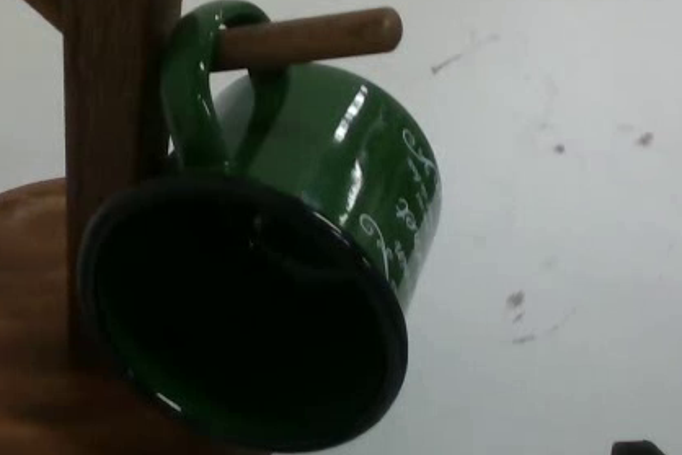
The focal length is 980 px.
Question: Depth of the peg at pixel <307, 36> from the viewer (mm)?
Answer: 220 mm from the camera.

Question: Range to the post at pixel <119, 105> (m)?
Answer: The depth is 0.235 m.

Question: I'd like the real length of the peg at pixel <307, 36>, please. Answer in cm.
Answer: 4.4 cm, roughly.

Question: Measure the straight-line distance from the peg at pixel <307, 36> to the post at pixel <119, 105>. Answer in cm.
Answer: Just about 4.7 cm.

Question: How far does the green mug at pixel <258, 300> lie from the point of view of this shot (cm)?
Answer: Close to 31.3 cm.

